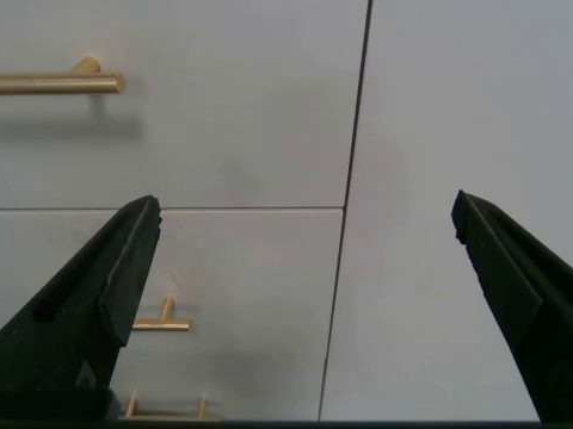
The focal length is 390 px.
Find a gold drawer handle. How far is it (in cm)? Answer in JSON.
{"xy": [164, 323], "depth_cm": 34.6}
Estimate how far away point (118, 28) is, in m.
0.206
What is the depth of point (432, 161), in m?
0.254
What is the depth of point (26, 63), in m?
0.219
